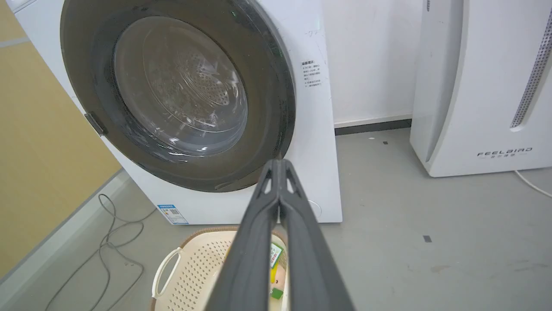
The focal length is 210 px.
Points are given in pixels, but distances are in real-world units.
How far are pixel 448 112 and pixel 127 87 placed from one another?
0.810 m

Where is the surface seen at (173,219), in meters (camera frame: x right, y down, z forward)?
(-0.366, 0.244, 0.765)

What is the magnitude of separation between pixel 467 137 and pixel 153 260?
105.6 centimetres

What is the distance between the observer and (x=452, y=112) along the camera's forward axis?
53.9 cm

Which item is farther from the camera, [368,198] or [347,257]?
[368,198]

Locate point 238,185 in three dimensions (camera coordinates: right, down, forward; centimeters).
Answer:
(-8.9, 8.1, 52.7)

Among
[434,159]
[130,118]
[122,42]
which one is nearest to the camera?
[122,42]

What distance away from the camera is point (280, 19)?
338mm

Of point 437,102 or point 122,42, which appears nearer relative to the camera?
point 122,42

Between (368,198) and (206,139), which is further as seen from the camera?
(368,198)

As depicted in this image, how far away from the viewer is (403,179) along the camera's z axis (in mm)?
733

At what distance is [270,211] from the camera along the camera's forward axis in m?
0.082

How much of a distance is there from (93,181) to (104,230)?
28.4 cm

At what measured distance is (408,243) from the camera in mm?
560

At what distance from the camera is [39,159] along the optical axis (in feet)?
2.751

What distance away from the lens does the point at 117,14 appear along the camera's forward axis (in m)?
0.358

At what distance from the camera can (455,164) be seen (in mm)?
643

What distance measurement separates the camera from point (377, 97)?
890mm

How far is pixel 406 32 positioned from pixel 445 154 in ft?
1.460

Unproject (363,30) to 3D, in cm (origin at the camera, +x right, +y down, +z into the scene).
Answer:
(32.1, -43.4, 75.1)

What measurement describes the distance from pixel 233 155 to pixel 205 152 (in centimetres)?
9.6

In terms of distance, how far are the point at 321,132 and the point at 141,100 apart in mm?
435

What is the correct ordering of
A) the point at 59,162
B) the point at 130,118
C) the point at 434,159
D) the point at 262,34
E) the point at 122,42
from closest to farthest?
the point at 262,34 → the point at 122,42 → the point at 130,118 → the point at 434,159 → the point at 59,162
